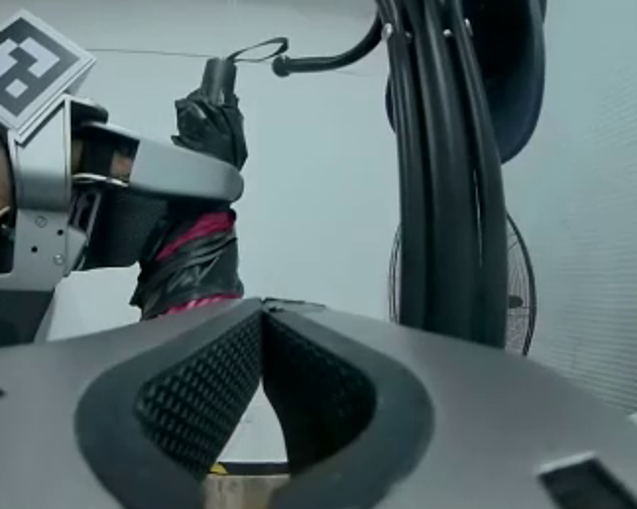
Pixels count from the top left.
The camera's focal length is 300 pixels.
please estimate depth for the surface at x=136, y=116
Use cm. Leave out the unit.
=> 120.0
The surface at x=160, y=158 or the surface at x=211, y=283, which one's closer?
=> surface at x=160, y=158
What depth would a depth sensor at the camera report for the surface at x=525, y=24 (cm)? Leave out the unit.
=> 15.1
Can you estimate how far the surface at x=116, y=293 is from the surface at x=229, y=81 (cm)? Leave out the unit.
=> 132.7
